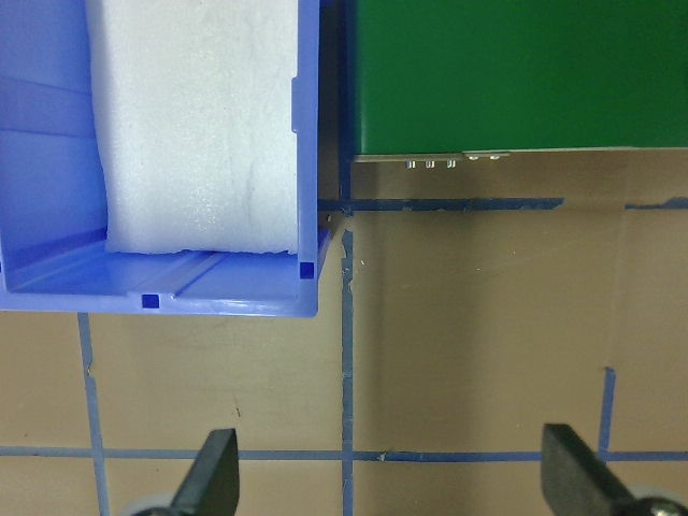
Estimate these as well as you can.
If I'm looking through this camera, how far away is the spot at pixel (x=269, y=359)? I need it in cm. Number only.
45.7
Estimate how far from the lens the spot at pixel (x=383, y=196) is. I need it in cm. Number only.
42.5
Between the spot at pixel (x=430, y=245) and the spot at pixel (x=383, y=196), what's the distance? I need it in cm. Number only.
6.0
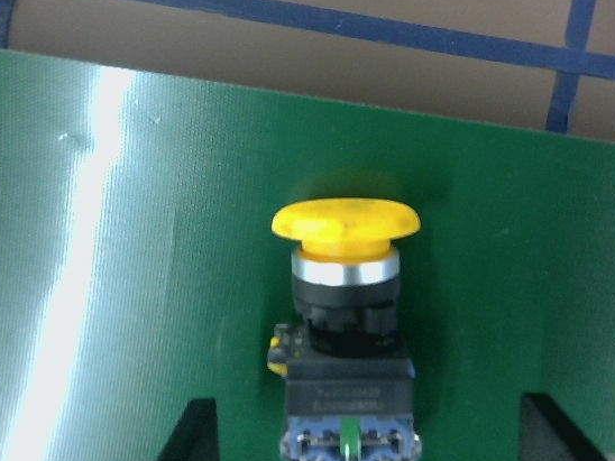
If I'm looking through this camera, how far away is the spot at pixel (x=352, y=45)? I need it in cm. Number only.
22.1
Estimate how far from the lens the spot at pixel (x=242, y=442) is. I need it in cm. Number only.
16.5
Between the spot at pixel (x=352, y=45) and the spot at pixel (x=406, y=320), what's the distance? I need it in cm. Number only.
12.3
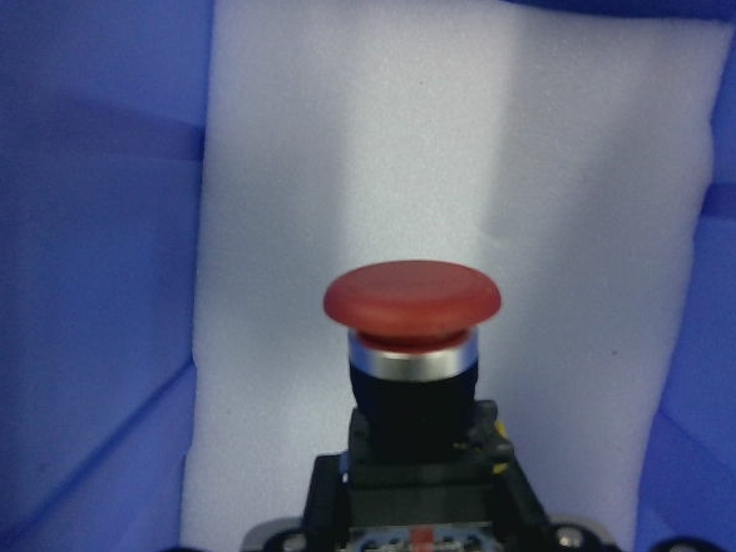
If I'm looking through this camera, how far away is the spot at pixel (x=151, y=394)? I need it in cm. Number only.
18.2
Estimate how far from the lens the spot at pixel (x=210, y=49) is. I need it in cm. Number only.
19.6
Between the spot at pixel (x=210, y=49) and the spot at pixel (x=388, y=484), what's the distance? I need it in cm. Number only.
15.0
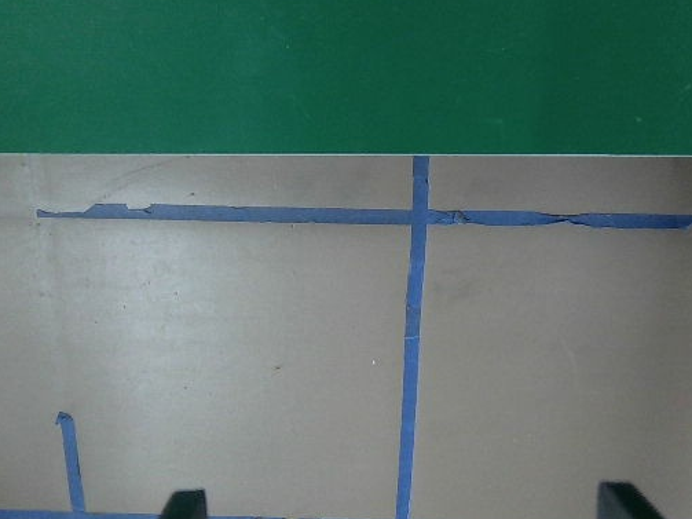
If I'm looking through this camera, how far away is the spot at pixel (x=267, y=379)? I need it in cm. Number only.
44.9
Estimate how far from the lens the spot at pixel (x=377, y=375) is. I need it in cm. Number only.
44.6
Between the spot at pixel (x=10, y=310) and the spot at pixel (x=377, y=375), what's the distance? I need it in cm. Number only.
25.6
